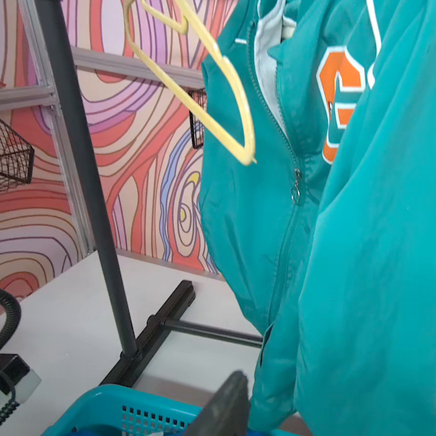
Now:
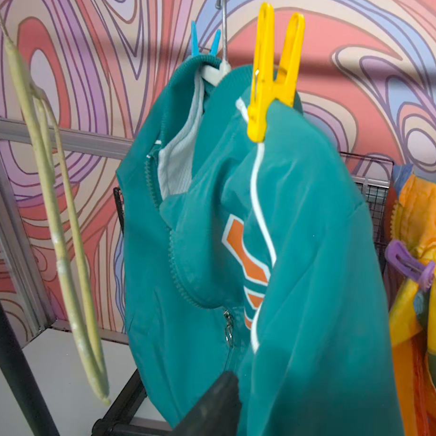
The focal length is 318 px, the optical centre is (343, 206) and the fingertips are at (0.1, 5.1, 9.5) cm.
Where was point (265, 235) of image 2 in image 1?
[373, 25]
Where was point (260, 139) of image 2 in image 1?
out of view
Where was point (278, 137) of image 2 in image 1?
out of view
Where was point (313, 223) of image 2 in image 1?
out of view
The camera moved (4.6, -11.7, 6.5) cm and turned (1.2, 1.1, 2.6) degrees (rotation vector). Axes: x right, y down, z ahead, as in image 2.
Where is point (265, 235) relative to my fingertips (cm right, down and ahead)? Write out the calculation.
Same point in image 1: (373, 25)
Lens distortion: small, but non-square pixels can throw off triangulation
Depth by eye ≈ 14.4 cm
Right of the camera = (x − centre x) × depth / focal length = (265 − 343) × 14.4 / 318 = -3.5 cm
Down from the camera = (y − centre y) × depth / focal length = (235 − 206) × 14.4 / 318 = 1.3 cm
From the fingertips = (right, down, depth) − fingertips = (-3.5, 1.3, 14.4) − (0.1, 5.1, 9.5) = (-3.6, -3.8, 4.9) cm
Between the fingers? no
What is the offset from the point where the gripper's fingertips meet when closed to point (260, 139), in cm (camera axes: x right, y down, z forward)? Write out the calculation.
Same point in image 1: out of view, so can't triangulate
Depth by eye ≈ 15.4 cm
Right of the camera ≈ -4.0 cm
Down from the camera ≈ -3.0 cm
From the fingertips = (right, down, depth) − fingertips = (-4.0, -3.0, 15.4) − (0.1, 5.1, 9.5) = (-4.1, -8.1, 5.9) cm
Between the fingers? no
